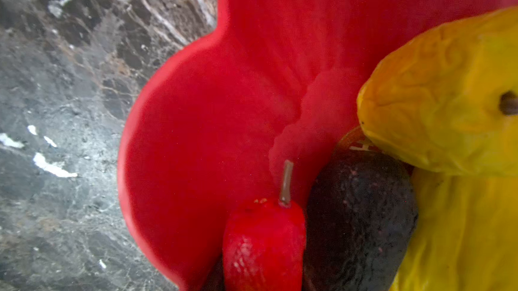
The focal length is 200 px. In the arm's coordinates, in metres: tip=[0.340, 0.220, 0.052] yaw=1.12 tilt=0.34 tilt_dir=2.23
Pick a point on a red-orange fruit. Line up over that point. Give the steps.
Red-orange fruit: pixel (264, 240)
Where the gripper would land: (259, 258)
Error right in the image ≈ -0.002 m
Error up in the image ≈ 0.025 m
Image right, in the arm's axes = (cos(yaw), sin(yaw)) = (cos(1.12), sin(1.12)) = (0.436, 0.900)
Image up, in the arm's axes = (-sin(yaw), cos(yaw)) = (-0.900, 0.436)
Move = error right * image right + error up * image up = -0.002 * (0.436, 0.900) + 0.025 * (-0.900, 0.436) = (-0.023, 0.009) m
New position = tip + move = (0.340, 0.220) + (-0.023, 0.009) = (0.317, 0.229) m
Distance to move = sqrt((-0.023)^2 + 0.009^2) = 0.025 m
Already lined up (within 0.02 m)? 0.025 >= 0.02, so no
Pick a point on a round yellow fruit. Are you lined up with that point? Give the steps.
Round yellow fruit: pixel (457, 100)
Where the gripper would land: (259, 258)
Error right in the image ≈ 0.063 m
Error up in the image ≈ 0.067 m
Image right, in the arm's axes = (cos(yaw), sin(yaw)) = (cos(1.12), sin(1.12)) = (0.436, 0.900)
Image up, in the arm's axes = (-sin(yaw), cos(yaw)) = (-0.900, 0.436)
Move = error right * image right + error up * image up = 0.063 * (0.436, 0.900) + 0.067 * (-0.900, 0.436) = (-0.033, 0.086) m
New position = tip + move = (0.340, 0.220) + (-0.033, 0.086) = (0.307, 0.306) m
Distance to move = sqrt((-0.033)^2 + 0.086^2) = 0.092 m
Lined up (within 0.02 m)? 0.092 >= 0.02, so no
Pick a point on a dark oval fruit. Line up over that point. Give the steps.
Dark oval fruit: pixel (361, 224)
Where the gripper would land: (259, 258)
Error right in the image ≈ 0.044 m
Error up in the image ≈ 0.018 m
Image right, in the arm's axes = (cos(yaw), sin(yaw)) = (cos(1.12), sin(1.12)) = (0.436, 0.900)
Image up, in the arm's axes = (-sin(yaw), cos(yaw)) = (-0.900, 0.436)
Move = error right * image right + error up * image up = 0.044 * (0.436, 0.900) + 0.018 * (-0.900, 0.436) = (0.003, 0.047) m
New position = tip + move = (0.340, 0.220) + (0.003, 0.047) = (0.343, 0.267) m
Distance to move = sqrt(0.003^2 + 0.047^2) = 0.047 m
Already lined up (within 0.02 m)? 0.047 >= 0.02, so no
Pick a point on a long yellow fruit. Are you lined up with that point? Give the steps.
Long yellow fruit: pixel (473, 240)
Where the gripper would land: (259, 258)
Error right in the image ≈ 0.103 m
Error up in the image ≈ 0.006 m
Image right, in the arm's axes = (cos(yaw), sin(yaw)) = (cos(1.12), sin(1.12)) = (0.436, 0.900)
Image up, in the arm's axes = (-sin(yaw), cos(yaw)) = (-0.900, 0.436)
Move = error right * image right + error up * image up = 0.103 * (0.436, 0.900) + 0.006 * (-0.900, 0.436) = (0.040, 0.095) m
New position = tip + move = (0.340, 0.220) + (0.040, 0.095) = (0.380, 0.315) m
Distance to move = sqrt(0.040^2 + 0.095^2) = 0.103 m
Lined up (within 0.02 m)? 0.103 >= 0.02, so no
